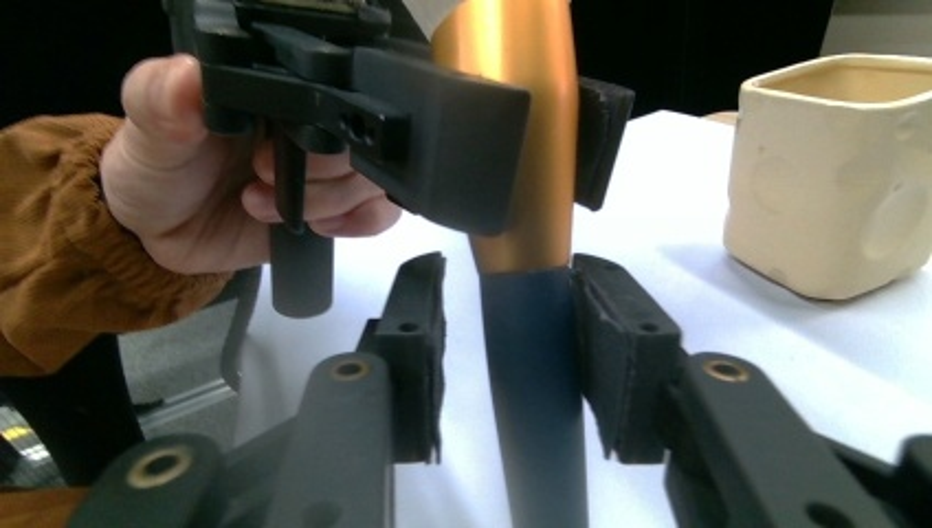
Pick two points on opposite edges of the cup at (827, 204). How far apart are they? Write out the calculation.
Actual span ≈ 13.5 cm
Edge pixels: (827, 58), (827, 298)
Span in the image = 298 − 58 = 240 px
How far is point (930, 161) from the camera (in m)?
0.21
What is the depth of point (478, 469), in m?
0.21
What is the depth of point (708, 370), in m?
0.07
